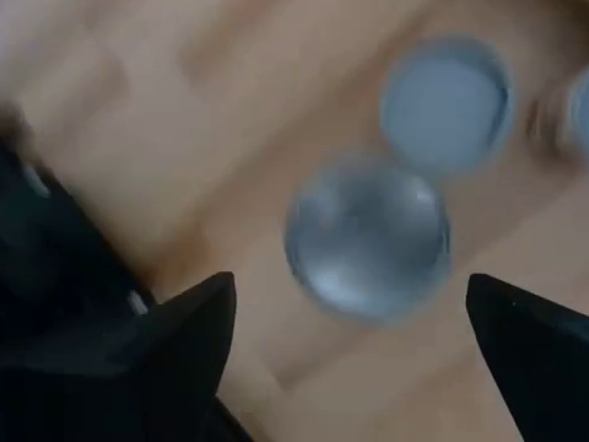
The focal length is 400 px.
Compared with the spot at pixel (x=204, y=113), is the can located at (x=365, y=241) farther from the camera? -> No
From the camera, how far is the spot at pixel (x=177, y=86)? Answer in a sentence. -> The depth is 11 inches.
What distance separates the spot at pixel (x=203, y=405) from the camera? Answer in a sentence. -> It's roughly 3 inches from the lens.
So how far away from us is the spot at pixel (x=57, y=194) in this picture? Answer in a sentence. -> I'd say 11 inches.
